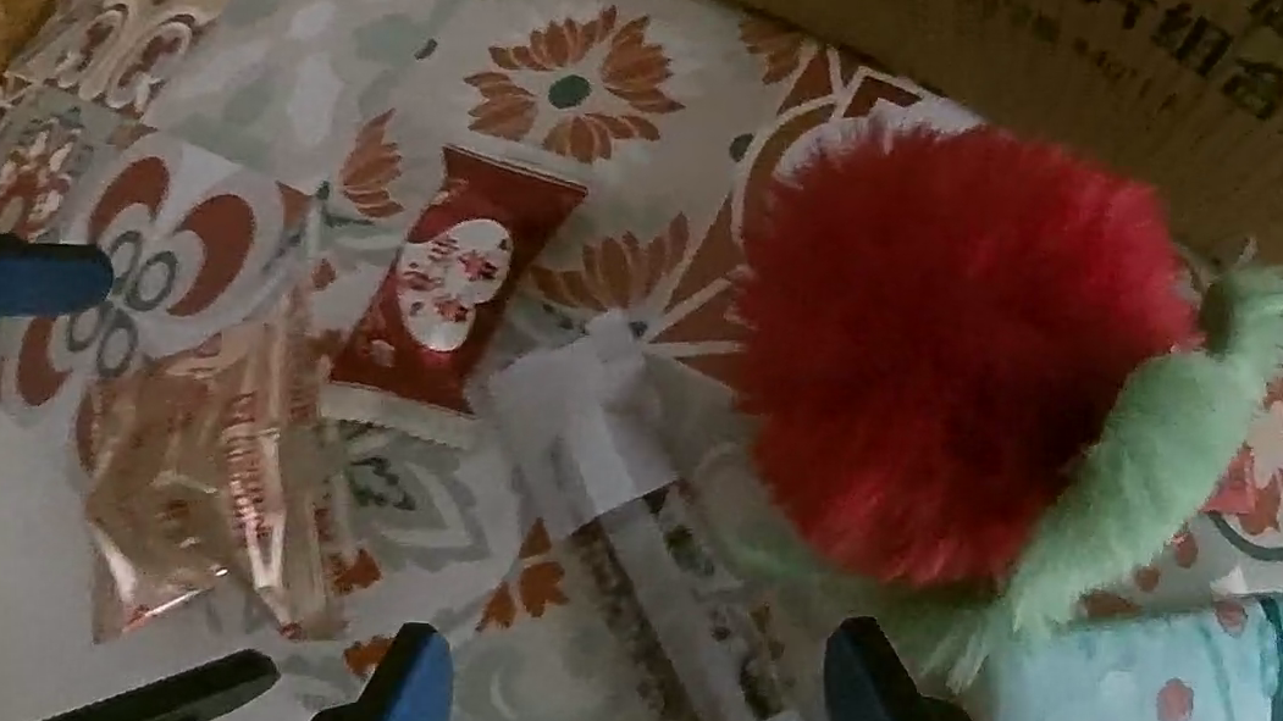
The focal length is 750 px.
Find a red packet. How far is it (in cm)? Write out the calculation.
Location: (403, 367)
Edges: (391, 426), (512, 165)
Apparent size = √((512 − 391)² + (426 − 165)²) = 288 px
Physical size ≈ 5.9 cm
Distance = focal length × physical size ÷ apparent size = 750 × 5.9 ÷ 288 = 15.4 cm
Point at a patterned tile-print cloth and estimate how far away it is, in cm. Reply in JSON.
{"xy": [241, 92], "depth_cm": 18.3}
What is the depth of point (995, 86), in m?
0.135
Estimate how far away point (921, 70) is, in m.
0.146
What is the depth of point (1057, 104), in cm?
12.8
